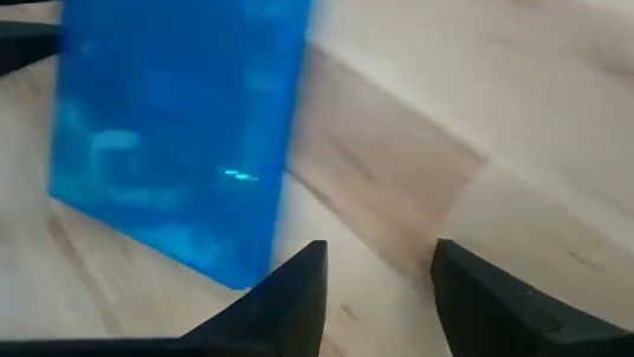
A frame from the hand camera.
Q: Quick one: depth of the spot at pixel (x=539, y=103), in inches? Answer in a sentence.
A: The z-distance from the camera to the spot at pixel (x=539, y=103) is 3.8 inches.
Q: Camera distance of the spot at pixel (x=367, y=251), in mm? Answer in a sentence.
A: The distance from the camera to the spot at pixel (x=367, y=251) is 125 millimeters.
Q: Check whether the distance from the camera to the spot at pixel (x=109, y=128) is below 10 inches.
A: Yep
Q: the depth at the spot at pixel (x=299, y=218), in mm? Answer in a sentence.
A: Looking through the camera, the spot at pixel (x=299, y=218) is about 142 millimeters away.
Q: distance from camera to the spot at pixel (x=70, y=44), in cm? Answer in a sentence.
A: Seen from the camera, the spot at pixel (x=70, y=44) lies at a depth of 23.4 centimeters.
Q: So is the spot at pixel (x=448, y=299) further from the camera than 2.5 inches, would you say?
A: Yep
